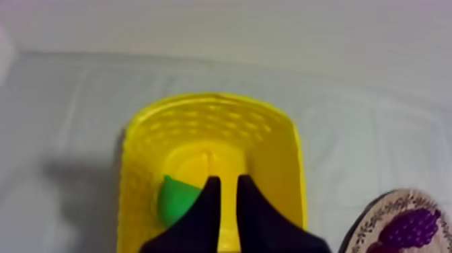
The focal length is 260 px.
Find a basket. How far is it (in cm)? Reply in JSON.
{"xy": [200, 135], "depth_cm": 36.2}
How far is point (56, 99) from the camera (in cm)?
38.7
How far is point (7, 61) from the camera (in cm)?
40.4
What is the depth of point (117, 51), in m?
0.423
